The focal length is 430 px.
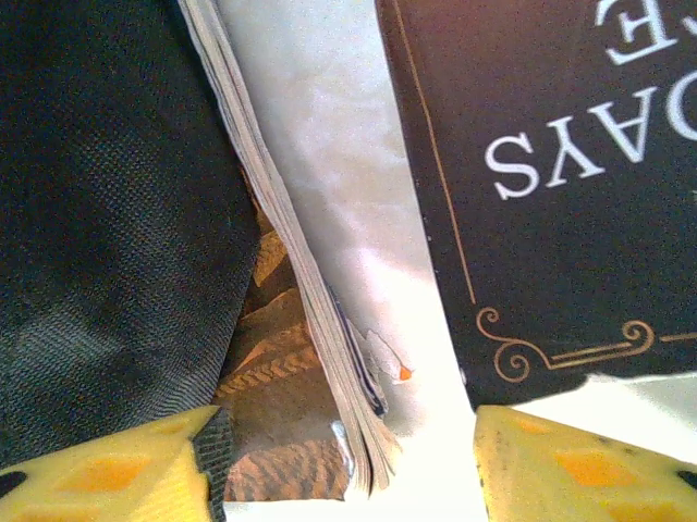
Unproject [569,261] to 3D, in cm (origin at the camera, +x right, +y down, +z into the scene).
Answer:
(4.8, -0.1, 9.4)

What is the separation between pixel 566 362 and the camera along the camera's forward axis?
98 mm

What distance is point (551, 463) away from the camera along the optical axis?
66 mm

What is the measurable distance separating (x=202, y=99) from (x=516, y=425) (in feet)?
0.414

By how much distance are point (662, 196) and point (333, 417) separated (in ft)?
0.341

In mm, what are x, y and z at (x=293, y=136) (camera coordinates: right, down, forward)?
(-18, -42, 139)

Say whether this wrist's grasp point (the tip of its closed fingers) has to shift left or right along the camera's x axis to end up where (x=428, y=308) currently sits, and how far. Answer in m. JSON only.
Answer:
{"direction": "right", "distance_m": 0.023}

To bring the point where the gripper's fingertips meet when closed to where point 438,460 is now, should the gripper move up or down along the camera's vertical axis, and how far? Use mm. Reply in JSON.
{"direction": "down", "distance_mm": 26}

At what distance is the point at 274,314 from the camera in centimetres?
14.7

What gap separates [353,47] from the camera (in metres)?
0.126

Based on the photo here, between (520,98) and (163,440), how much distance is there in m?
0.099

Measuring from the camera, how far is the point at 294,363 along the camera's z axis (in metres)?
0.143

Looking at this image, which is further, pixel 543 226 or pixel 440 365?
pixel 440 365

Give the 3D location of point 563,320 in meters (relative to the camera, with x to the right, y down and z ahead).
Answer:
(0.049, 0.012, 0.097)

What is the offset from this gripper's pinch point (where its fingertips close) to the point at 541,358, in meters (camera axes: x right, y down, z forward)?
(0.045, -0.013, 0.008)

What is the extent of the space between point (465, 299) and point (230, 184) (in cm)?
8.4

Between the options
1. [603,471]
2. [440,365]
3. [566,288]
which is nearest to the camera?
[603,471]

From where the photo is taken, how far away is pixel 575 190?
0.091m

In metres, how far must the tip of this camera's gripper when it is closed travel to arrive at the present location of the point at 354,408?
0.038

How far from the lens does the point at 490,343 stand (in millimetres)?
106

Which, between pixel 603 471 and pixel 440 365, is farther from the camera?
pixel 440 365

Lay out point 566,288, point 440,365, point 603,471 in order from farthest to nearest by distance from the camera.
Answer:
1. point 440,365
2. point 566,288
3. point 603,471

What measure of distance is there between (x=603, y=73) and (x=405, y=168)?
0.174 ft

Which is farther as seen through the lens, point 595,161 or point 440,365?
point 440,365

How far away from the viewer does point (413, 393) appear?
134 millimetres

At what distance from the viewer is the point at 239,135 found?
13.7 cm
